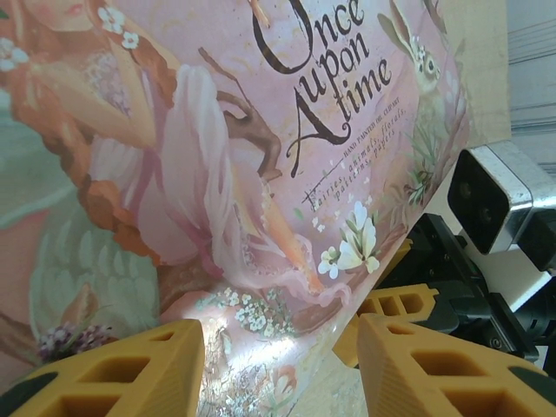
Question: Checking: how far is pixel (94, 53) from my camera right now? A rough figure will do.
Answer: 7 centimetres

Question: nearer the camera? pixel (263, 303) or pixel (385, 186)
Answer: pixel (263, 303)

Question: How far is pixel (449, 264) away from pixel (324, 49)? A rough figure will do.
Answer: 13 centimetres

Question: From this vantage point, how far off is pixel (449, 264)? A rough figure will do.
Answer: 19 centimetres

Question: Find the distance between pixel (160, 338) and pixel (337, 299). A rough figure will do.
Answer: 7 centimetres

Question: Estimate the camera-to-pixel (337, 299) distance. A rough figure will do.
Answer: 13 centimetres

